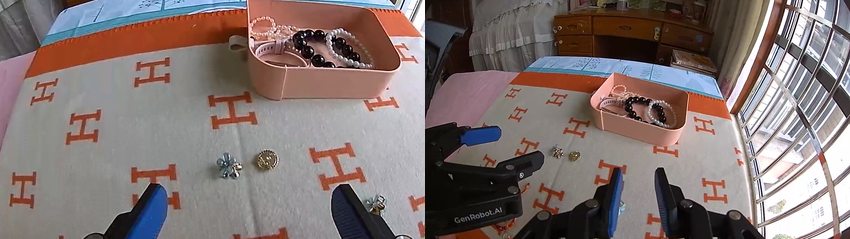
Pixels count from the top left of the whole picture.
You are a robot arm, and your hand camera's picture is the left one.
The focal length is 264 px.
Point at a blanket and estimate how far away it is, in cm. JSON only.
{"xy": [98, 172], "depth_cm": 23.4}
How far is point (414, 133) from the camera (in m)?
0.260
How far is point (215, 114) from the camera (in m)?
0.273
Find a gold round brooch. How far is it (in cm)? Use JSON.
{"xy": [267, 159], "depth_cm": 24.0}
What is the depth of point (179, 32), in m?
0.349
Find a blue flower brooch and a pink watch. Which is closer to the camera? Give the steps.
Blue flower brooch: pixel (228, 166), depth ≈ 23.4 cm
Pink watch: pixel (273, 48), depth ≈ 31.5 cm
Compare the depths: 23.4 < 31.5
Closer: blue flower brooch
